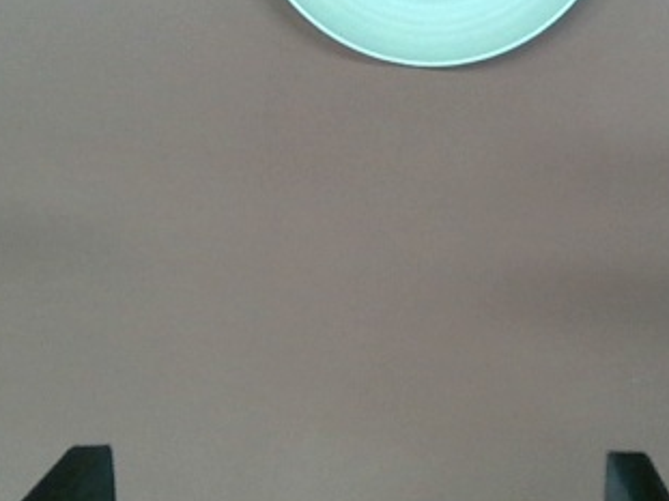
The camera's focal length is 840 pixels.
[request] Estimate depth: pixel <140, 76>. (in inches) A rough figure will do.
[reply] approximately 21 inches
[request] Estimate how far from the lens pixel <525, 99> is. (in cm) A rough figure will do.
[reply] approximately 52 centimetres
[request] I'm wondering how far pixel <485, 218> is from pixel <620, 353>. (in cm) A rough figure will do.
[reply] approximately 14 centimetres
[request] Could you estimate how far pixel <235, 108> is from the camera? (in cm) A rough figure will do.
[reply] approximately 54 centimetres
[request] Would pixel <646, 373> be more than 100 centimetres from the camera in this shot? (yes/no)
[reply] no
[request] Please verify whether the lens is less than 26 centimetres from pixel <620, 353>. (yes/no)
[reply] no
